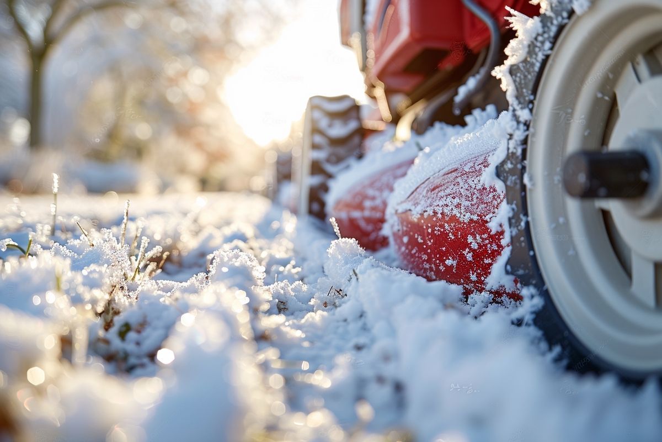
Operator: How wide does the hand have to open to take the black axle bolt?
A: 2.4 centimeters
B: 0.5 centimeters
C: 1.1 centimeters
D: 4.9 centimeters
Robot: A: 2.4 centimeters
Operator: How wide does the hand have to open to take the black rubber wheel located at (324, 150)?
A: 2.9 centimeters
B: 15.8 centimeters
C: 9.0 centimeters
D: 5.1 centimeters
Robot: C: 9.0 centimeters
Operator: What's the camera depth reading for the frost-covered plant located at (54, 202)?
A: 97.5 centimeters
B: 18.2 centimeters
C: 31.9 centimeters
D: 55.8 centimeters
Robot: D: 55.8 centimeters
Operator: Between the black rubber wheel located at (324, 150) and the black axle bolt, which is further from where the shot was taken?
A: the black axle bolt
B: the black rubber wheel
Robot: B: the black rubber wheel
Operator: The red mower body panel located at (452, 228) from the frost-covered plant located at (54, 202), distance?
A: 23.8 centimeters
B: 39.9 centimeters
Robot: B: 39.9 centimeters
